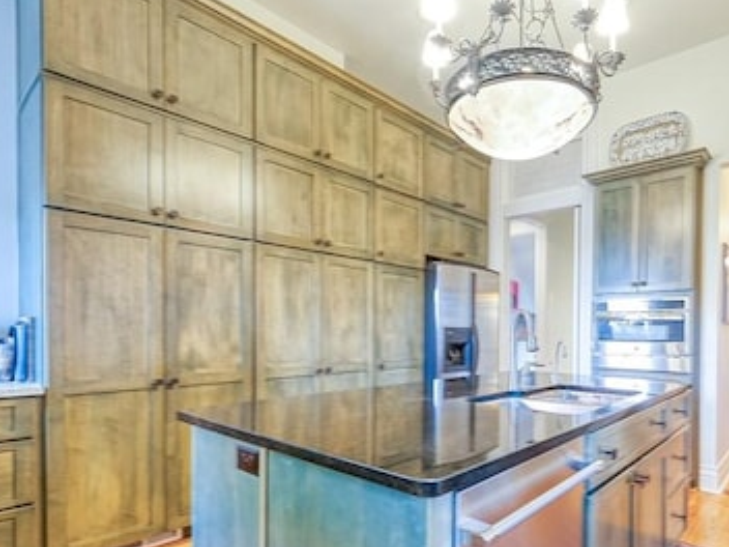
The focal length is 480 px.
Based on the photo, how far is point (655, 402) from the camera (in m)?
1.66

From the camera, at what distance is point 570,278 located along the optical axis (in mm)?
6329

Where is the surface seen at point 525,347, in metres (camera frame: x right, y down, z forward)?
(0.84, 0.38, 2.30)

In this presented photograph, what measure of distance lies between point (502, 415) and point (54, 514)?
82.9 inches

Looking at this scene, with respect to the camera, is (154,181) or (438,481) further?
(154,181)

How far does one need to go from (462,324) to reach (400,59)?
2.31 meters

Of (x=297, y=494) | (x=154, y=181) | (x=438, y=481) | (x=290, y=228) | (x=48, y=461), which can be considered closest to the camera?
(x=438, y=481)

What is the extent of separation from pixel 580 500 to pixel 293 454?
0.84 m

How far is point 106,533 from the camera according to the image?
2.45 m

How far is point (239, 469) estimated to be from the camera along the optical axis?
1.30 m

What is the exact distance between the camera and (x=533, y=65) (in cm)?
171

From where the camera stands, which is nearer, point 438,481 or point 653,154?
point 438,481

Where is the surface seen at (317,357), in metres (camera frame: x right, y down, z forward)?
(-0.27, 0.59, 3.33)

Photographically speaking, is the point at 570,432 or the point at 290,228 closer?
the point at 570,432

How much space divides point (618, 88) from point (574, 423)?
3.82 meters

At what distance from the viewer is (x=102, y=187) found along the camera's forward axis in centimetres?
266

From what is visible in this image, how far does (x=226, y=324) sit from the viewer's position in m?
2.94

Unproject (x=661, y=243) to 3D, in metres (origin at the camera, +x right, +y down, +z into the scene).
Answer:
(2.31, -0.24, 3.34)

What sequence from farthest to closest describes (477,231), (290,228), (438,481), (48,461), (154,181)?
(477,231), (290,228), (154,181), (48,461), (438,481)

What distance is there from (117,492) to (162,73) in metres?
2.11

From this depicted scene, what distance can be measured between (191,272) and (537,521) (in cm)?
230

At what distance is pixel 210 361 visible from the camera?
2.86 meters

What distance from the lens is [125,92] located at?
2768 millimetres
